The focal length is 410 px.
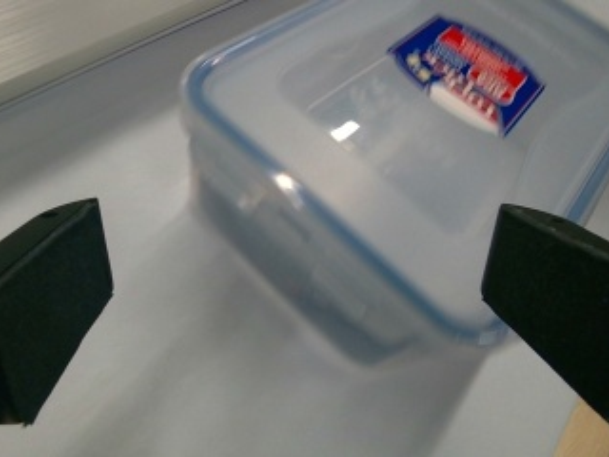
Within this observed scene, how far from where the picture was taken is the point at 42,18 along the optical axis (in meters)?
0.19

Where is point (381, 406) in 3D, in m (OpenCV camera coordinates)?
(0.029, 0.068, 0.159)

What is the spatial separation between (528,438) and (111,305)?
0.559 feet

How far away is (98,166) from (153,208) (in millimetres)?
33

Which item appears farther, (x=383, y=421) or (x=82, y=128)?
(x=82, y=128)

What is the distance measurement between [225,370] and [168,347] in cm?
2.3

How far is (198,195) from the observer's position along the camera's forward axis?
0.18 m

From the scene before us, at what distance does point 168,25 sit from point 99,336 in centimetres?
17.1

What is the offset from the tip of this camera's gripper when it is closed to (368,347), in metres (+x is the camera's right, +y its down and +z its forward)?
(0.025, 0.046, 0.057)

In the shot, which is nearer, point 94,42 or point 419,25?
point 419,25

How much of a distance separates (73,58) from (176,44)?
0.193 ft

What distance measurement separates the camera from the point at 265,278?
0.17 m

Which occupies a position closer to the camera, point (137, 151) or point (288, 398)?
point (288, 398)

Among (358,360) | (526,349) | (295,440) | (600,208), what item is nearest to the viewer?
(295,440)

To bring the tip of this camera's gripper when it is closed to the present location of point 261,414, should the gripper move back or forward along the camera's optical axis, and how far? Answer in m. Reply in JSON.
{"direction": "forward", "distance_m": 0.034}

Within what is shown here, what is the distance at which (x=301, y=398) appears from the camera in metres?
0.15

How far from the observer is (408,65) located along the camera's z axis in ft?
0.51

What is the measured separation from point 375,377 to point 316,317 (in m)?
0.03

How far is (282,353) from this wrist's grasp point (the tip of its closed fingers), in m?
0.07

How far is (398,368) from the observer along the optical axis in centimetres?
16.9

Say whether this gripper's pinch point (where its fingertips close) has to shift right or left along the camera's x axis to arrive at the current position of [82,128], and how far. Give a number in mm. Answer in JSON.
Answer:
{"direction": "left", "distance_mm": 103}

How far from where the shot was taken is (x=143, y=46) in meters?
0.22

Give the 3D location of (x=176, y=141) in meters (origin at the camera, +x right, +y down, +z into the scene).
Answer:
(-0.062, -0.042, 0.194)

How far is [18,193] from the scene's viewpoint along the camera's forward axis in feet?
0.52

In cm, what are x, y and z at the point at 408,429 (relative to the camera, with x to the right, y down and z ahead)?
(3.8, 7.5, 15.8)

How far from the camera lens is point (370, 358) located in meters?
0.17

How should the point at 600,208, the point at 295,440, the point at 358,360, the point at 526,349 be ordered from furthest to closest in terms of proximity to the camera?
the point at 600,208
the point at 526,349
the point at 358,360
the point at 295,440
